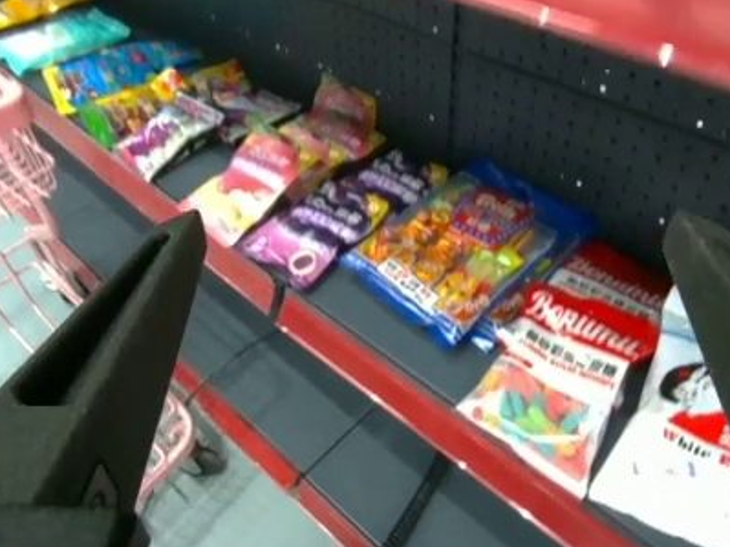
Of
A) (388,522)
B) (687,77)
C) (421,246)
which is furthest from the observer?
(388,522)

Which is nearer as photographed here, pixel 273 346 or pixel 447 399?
pixel 447 399

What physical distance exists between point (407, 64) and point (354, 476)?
606 millimetres

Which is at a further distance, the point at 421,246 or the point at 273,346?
the point at 273,346

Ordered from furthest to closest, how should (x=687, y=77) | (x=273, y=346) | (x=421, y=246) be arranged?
(x=273, y=346)
(x=421, y=246)
(x=687, y=77)

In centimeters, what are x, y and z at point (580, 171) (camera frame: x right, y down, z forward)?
(24.2, -11.4, 65.6)

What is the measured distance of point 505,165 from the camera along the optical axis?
732 millimetres

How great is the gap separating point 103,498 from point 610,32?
0.226 meters

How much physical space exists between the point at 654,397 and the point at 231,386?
727 millimetres

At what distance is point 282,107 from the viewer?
0.912 meters

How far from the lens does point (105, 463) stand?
0.284ft

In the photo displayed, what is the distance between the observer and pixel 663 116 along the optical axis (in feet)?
1.816

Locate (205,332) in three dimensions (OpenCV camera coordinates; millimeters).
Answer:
(-290, 108, 1131)

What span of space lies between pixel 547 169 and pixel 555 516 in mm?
378

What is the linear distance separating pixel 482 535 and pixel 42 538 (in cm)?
89.3

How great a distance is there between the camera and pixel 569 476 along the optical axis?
0.491 meters

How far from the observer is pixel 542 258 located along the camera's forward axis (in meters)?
0.635

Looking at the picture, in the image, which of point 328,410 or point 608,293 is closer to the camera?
point 608,293

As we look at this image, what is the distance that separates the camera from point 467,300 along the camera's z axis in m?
0.594

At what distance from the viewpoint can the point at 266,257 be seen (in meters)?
0.680

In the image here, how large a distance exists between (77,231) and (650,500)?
4.067 ft

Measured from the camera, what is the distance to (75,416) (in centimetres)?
8.0

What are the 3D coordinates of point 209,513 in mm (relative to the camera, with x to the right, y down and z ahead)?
(-254, 396, 1021)
